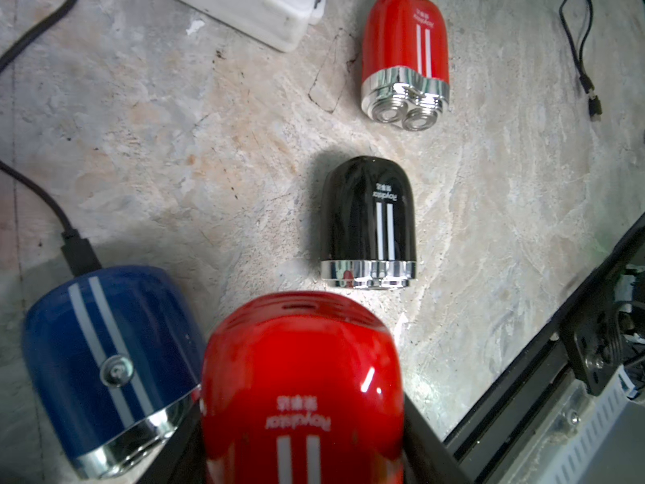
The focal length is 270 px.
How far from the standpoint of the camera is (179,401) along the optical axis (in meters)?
0.099

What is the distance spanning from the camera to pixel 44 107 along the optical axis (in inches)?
4.31

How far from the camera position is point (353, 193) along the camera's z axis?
0.139 m

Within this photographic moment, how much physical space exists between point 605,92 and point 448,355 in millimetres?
331

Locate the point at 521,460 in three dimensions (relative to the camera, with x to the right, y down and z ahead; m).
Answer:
(0.157, 0.161, 0.222)

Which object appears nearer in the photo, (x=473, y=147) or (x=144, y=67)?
(x=144, y=67)

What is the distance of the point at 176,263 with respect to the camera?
12.8cm

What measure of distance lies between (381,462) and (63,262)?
0.140m

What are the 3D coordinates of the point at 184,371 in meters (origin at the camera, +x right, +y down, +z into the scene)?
(-0.055, 0.048, 0.103)

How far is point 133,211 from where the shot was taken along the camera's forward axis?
0.122 m

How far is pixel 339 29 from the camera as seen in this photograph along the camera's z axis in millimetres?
177

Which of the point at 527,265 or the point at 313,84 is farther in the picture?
the point at 527,265

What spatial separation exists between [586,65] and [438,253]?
10.87 inches

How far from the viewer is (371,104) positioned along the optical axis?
0.165 metres

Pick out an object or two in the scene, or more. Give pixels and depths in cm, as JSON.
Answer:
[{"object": "small black shaver", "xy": [367, 218], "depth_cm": 13.9}, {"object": "shiny red electric shaver", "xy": [299, 360], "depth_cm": 5.9}]

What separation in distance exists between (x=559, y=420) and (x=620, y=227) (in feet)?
0.691

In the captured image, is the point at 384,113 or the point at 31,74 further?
the point at 384,113

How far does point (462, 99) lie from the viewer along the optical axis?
0.222m
